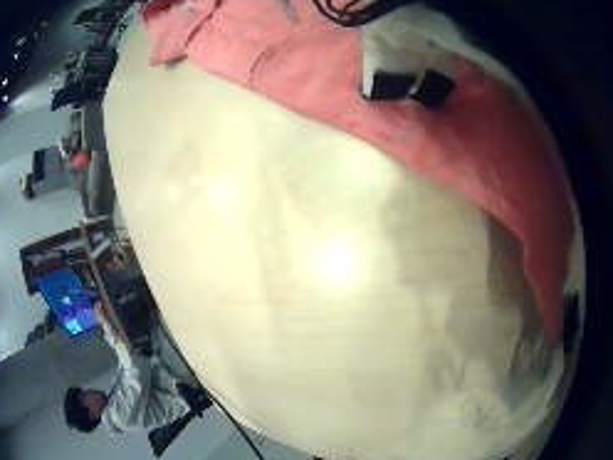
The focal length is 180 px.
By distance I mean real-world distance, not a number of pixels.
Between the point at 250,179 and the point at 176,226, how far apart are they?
3.85 inches

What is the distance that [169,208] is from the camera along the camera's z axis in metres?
0.15

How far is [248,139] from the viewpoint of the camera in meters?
0.10

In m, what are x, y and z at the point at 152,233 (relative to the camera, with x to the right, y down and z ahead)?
(-0.181, -0.006, 0.174)

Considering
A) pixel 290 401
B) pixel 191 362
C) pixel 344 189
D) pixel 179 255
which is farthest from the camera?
pixel 191 362

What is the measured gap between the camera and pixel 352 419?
95 millimetres

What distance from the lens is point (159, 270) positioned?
0.18 m

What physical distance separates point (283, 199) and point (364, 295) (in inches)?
2.46

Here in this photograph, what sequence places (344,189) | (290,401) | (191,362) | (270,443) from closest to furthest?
(344,189) < (290,401) < (191,362) < (270,443)

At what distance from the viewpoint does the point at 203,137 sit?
113mm

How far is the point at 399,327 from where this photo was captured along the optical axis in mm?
81

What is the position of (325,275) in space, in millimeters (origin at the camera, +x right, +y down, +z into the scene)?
(10, 23, 94)

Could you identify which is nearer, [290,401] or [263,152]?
[263,152]

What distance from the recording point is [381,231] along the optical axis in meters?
0.08

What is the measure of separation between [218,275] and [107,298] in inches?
38.19

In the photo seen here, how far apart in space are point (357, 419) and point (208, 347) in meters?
0.17

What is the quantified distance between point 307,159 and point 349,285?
2.46 inches

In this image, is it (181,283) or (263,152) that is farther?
(181,283)

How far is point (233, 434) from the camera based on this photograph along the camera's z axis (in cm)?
91.1

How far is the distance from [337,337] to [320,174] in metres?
0.09

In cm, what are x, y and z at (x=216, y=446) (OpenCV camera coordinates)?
(-65.4, 185.8, 73.9)

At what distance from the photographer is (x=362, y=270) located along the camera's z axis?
8.6cm

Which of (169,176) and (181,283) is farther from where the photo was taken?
(181,283)
